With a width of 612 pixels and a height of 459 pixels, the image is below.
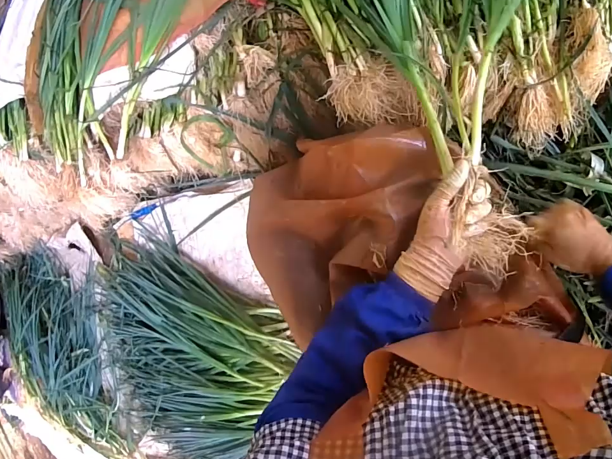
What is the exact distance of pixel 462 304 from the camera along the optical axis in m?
0.44

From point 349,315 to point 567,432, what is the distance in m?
0.27

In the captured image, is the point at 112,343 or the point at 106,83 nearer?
the point at 106,83

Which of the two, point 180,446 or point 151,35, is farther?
point 180,446

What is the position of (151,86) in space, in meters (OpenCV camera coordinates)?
(-0.331, -0.275, 0.720)

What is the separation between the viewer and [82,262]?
4.312ft

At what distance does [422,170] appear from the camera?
456mm

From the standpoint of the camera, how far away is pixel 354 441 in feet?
0.88

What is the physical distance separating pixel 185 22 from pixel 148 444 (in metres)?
1.40

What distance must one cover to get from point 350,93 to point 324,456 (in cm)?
43.1

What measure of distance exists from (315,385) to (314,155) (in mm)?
289

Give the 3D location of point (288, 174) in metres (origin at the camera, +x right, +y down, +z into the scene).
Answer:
(-0.029, -0.085, 0.610)

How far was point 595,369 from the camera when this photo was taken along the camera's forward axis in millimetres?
240

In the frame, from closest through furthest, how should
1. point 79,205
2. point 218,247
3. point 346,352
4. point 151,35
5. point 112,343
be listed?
point 346,352
point 151,35
point 79,205
point 218,247
point 112,343

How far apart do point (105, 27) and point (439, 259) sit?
74.1 cm

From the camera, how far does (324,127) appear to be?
0.70m

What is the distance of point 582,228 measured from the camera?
38.8cm

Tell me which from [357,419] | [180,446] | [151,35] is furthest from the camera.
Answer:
[180,446]

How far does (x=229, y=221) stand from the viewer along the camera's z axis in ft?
3.23

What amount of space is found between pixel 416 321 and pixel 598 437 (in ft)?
0.78

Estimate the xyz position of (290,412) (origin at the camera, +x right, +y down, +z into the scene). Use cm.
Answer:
(-2.5, 18.2, 36.4)

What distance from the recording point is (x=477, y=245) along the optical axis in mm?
406

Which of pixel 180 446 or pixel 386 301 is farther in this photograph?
pixel 180 446
